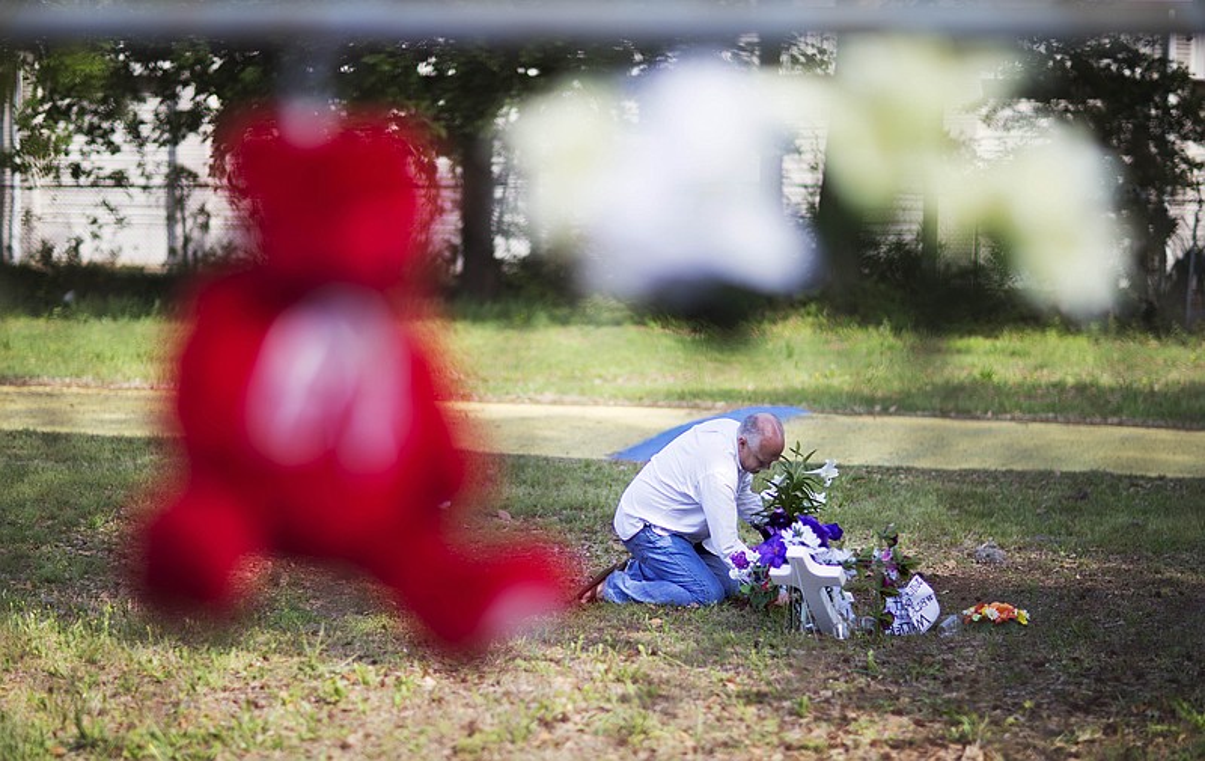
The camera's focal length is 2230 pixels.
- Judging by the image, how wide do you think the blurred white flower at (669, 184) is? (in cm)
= 15.1
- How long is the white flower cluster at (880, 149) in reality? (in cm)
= 28.8
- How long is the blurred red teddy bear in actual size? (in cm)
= 27.9
